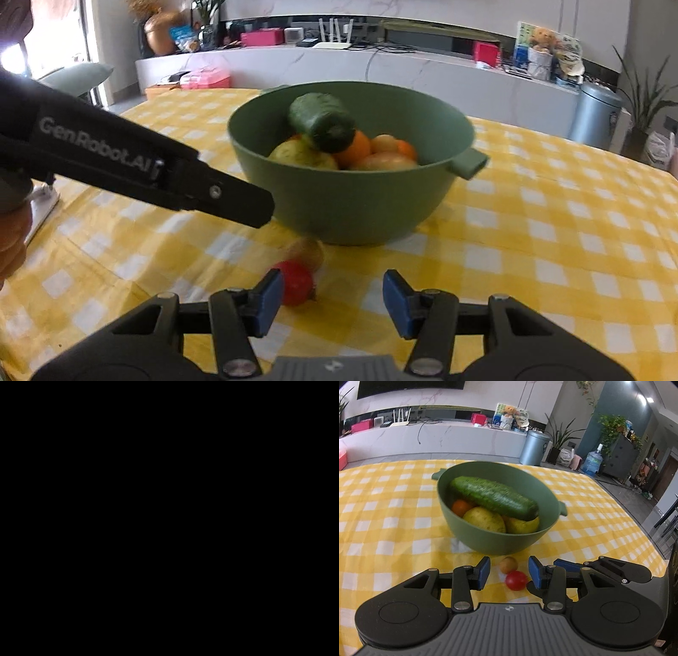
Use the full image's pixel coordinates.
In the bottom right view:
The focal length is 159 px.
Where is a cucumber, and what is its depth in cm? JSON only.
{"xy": [493, 497], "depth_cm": 19.4}
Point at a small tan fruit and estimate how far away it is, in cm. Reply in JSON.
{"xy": [508, 564], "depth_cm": 21.2}
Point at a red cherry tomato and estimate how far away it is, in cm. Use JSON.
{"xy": [516, 580], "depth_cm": 19.6}
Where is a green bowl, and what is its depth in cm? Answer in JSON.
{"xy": [499, 541], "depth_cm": 18.0}
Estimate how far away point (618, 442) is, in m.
1.95
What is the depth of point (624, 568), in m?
0.15
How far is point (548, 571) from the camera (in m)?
0.10
